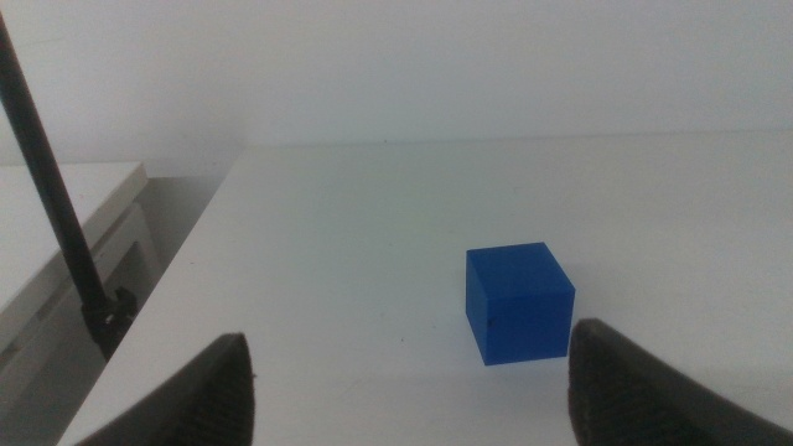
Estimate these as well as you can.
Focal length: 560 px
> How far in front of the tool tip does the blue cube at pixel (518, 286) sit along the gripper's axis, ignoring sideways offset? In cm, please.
17.7 centimetres
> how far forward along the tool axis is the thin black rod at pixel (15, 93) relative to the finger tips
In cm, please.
30.2 centimetres
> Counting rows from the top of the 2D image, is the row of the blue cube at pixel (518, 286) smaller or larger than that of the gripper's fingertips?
smaller
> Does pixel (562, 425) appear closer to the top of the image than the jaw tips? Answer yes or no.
no
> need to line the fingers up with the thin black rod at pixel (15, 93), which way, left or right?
left
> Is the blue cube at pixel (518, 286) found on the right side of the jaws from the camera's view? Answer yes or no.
yes
